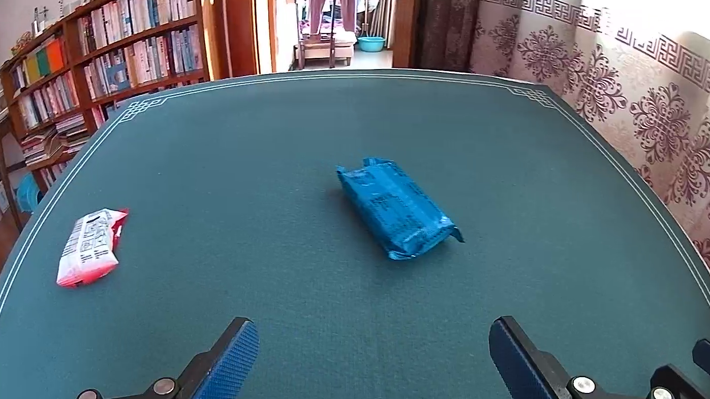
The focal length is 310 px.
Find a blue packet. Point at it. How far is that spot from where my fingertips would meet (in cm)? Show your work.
Where the fingertips would meet: pixel (374, 314), depth ~ 13.1 cm
Blue packet: pixel (400, 208), depth ~ 19.7 cm
Forward = object depth - fingertip depth = 19.7 - 13.1 = 6.6 cm
Right of the fingertips ~ 1.6 cm
Down from the fingertips ~ -5.0 cm
Straight-line distance = sqrt(forward**2 + right**2 + down**2) = sqrt(6.6**2 + 1.6**2 + (-5.0)**2) = 8.4 cm
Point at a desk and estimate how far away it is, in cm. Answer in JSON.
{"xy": [282, 130], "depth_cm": 30.1}
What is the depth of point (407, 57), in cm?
64.2
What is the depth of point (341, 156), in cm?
27.2
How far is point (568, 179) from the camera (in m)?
0.28
